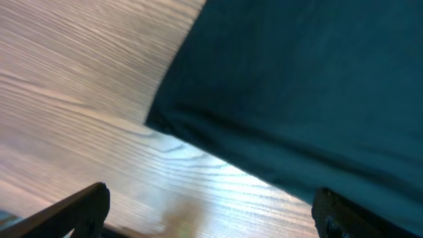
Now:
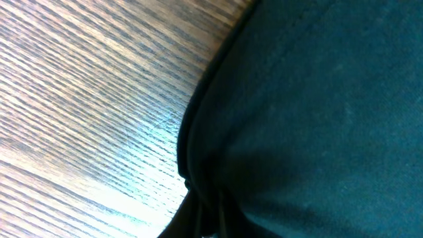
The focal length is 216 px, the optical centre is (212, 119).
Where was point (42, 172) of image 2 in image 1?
[101, 118]
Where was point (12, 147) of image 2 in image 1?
[89, 109]
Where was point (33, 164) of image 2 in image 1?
[97, 115]
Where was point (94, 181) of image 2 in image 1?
[122, 119]
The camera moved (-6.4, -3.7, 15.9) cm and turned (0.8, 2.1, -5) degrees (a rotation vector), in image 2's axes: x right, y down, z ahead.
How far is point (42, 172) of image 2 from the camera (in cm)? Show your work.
Match in image 1: (101, 118)
Lens distortion: small
With the camera's turn undone = (101, 118) rotated by (-0.8, -2.1, 5) degrees = (91, 111)
Shift in y = 111 − 172 = -61 px
Pixels from centre = 111 − 119 = -8 px
Depth = (focal length × move down − pixels from centre × move ahead) / shift = (216 × (-3.7) − (-8) × 15.9) / (-61) = (-799.2 − (-127.2)) / (-61) = -672 / (-61) = 11.0 cm
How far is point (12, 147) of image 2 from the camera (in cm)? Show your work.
Match in image 1: (89, 109)
Lens distortion: small
With the camera's turn undone = (89, 109) rotated by (-0.8, -2.1, 5) degrees = (80, 101)
Shift in x = 80 − 12 = 68 px
Pixels from centre = 80 − 212 = -132 px
Depth = (focal length × move right − pixels from centre × move ahead) / shift = (216 × (-6.4) − (-132) × 15.9) / 68 = (-1382.4 − (-2098.8)) / 68 = 716.4 / 68 = 10.5 cm
